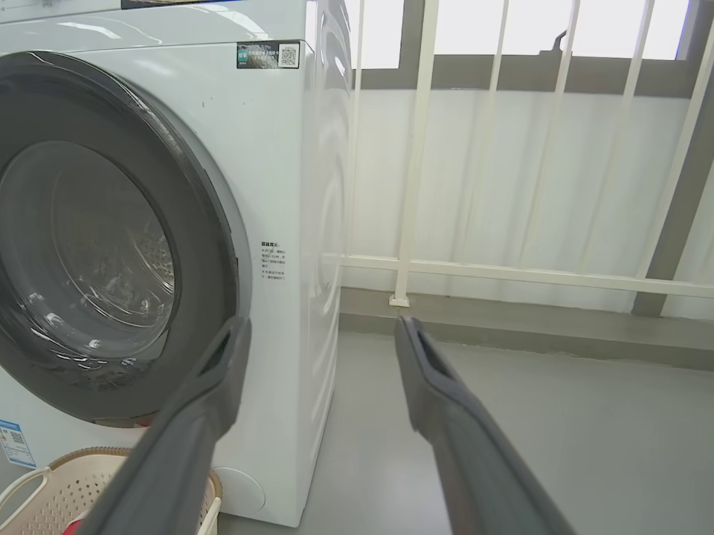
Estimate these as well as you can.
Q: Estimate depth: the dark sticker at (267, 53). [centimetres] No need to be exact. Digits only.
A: 35
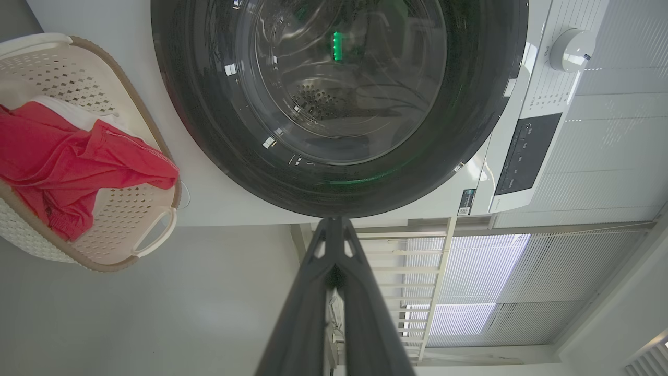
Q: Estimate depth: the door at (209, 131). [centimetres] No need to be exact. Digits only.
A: 38
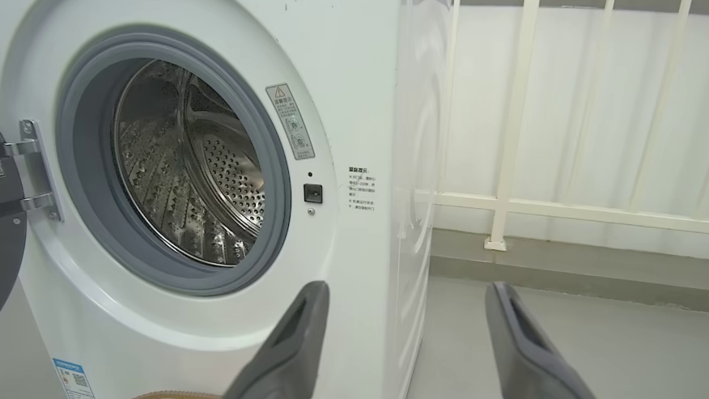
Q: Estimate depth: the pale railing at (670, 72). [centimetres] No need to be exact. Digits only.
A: 100
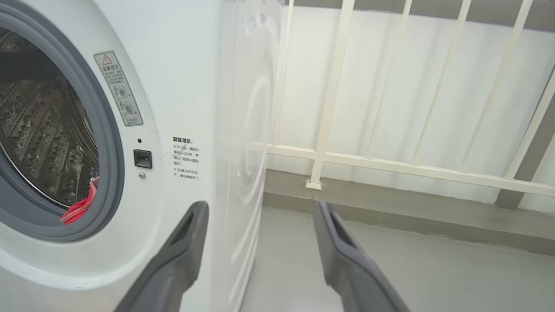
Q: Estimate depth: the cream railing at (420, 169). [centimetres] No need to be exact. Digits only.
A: 110
